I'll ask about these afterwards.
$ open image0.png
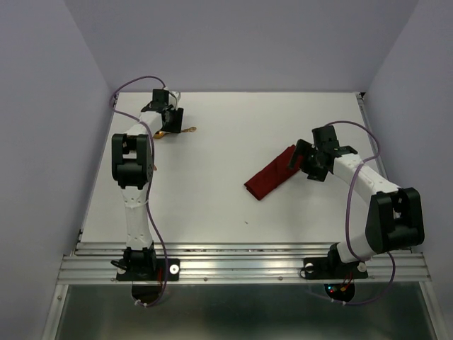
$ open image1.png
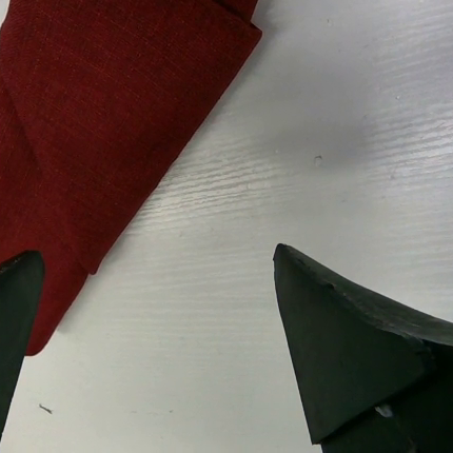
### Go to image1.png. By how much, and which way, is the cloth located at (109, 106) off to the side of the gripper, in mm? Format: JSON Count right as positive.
{"right_mm": -20}

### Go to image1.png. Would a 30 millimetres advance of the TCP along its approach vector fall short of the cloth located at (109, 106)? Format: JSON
{"estimate": true}

